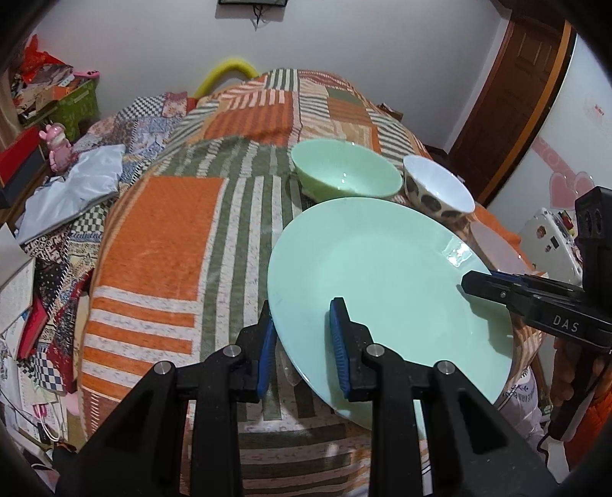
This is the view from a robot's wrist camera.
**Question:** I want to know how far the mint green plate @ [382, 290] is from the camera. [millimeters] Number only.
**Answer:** 147

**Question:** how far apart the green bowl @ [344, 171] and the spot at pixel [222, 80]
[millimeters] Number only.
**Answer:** 1397

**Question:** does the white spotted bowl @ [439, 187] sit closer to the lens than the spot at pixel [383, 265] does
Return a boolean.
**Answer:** false

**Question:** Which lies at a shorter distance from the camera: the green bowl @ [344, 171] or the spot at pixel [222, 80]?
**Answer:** green bowl @ [344, 171]

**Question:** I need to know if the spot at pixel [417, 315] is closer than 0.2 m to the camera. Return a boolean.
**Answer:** true

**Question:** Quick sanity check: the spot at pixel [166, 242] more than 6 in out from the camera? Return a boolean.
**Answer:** true

